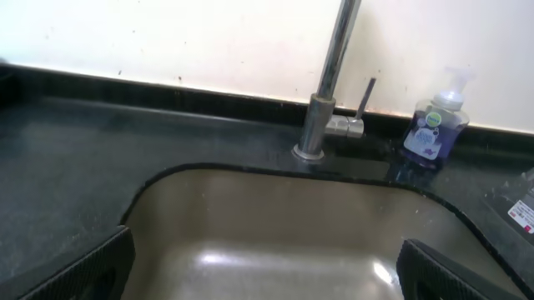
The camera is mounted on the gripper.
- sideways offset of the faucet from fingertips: Right: 7.7 centimeters
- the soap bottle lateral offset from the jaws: Right: 26.3 centimeters
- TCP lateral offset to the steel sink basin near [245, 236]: Left: 3.9 centimeters
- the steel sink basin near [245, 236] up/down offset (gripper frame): Down: 26.2 centimeters
